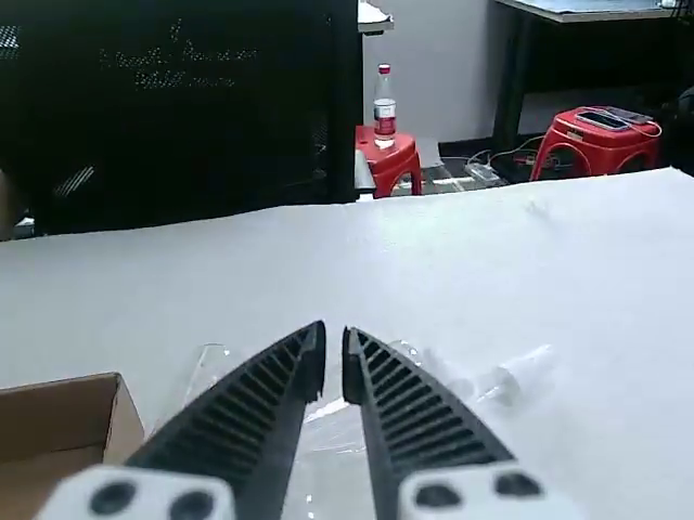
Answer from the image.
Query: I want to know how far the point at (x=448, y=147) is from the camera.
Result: 198.5 cm
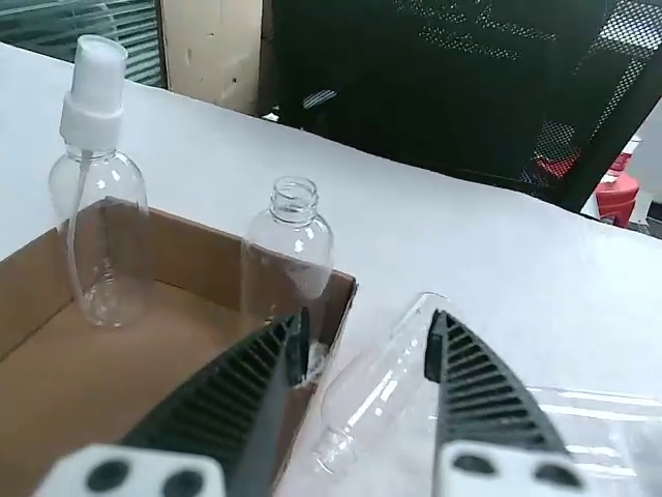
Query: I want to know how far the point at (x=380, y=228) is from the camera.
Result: 38.4 cm
